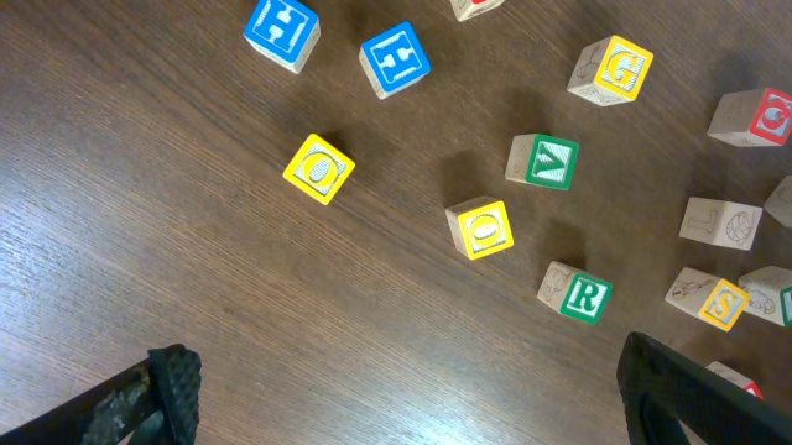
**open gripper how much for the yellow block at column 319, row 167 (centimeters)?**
I'd say 3.0 cm.

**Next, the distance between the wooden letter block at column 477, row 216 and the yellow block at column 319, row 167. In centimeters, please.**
approx 9.8 cm

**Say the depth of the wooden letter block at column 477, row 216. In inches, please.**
Around 9.6 in.

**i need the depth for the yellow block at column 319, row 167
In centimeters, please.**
Approximately 22.8 cm.

